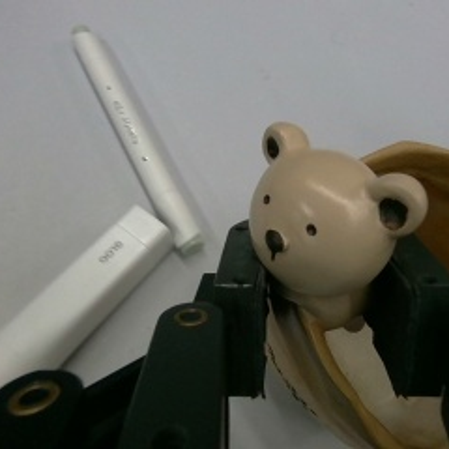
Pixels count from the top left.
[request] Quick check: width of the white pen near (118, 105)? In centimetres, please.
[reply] 1.4
